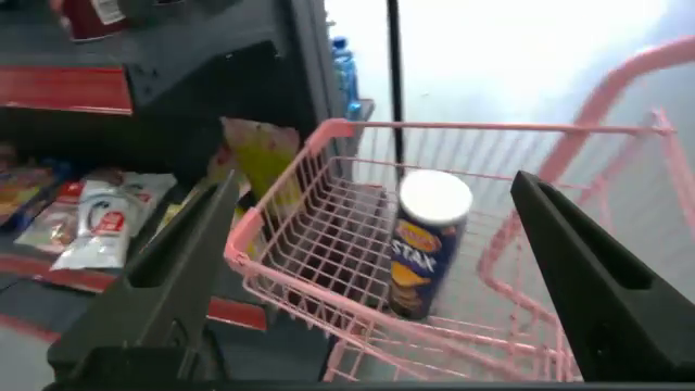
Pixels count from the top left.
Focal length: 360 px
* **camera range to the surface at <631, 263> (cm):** 8.1
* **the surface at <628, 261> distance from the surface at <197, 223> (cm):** 10.5
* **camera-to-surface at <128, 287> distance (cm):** 7.3
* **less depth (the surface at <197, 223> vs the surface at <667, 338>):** surface at <667, 338>
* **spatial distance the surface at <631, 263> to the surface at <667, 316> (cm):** 1.6
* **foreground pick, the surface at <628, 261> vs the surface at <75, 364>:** surface at <75, 364>
